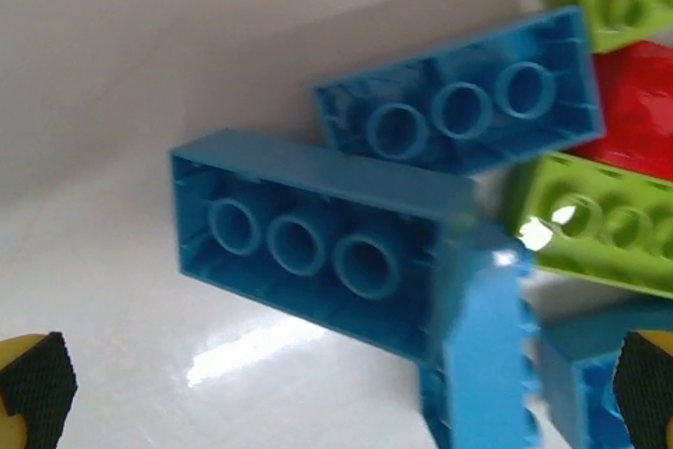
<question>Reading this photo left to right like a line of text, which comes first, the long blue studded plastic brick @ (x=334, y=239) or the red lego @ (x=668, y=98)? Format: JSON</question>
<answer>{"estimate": "the long blue studded plastic brick"}</answer>
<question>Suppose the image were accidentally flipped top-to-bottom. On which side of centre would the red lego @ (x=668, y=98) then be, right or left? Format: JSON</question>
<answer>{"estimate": "right"}</answer>
